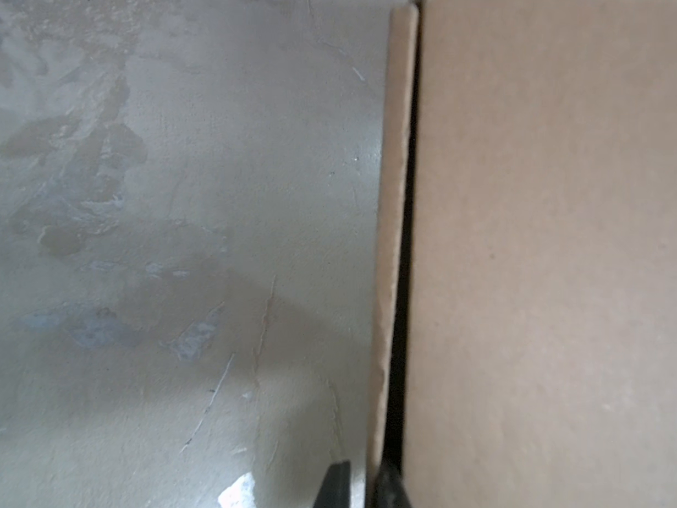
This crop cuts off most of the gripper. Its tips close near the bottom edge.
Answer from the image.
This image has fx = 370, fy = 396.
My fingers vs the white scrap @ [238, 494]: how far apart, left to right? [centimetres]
Roughly 6 cm to the left.

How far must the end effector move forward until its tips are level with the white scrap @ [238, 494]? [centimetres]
Roughly 5 cm.

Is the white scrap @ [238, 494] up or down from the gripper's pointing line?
Move the gripper down.

